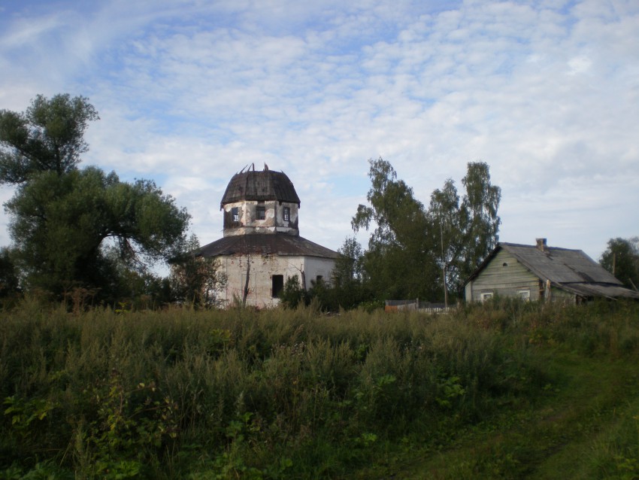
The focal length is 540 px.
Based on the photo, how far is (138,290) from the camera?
22734mm

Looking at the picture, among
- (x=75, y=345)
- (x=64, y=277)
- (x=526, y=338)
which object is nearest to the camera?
(x=75, y=345)

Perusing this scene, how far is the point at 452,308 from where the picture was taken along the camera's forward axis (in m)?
20.5

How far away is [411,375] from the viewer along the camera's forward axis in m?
8.44

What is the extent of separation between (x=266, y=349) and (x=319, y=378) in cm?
156

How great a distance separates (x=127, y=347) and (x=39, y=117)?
20581mm

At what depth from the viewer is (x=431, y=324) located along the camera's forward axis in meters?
12.4

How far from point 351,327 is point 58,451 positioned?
612cm

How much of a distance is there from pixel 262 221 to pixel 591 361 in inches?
1204

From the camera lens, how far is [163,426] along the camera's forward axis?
6090mm

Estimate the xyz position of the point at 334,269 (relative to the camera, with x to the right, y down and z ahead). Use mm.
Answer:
(1046, 2118, 38344)

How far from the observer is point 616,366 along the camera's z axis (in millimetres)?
12977

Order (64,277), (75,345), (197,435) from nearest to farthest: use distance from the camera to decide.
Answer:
(197,435) → (75,345) → (64,277)

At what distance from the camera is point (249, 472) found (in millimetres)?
5633

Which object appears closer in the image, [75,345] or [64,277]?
[75,345]

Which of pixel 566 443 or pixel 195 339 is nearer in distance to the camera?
pixel 566 443

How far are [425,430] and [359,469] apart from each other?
168cm

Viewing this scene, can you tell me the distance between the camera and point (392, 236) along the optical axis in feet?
145

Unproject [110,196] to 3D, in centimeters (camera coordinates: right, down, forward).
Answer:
(-896, -185, 2300)

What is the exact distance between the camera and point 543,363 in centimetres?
1151

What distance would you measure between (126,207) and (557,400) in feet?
62.4

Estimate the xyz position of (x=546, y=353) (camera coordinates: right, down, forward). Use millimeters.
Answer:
(5935, 2963, 14078)

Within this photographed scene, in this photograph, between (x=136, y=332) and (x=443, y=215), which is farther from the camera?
(x=443, y=215)
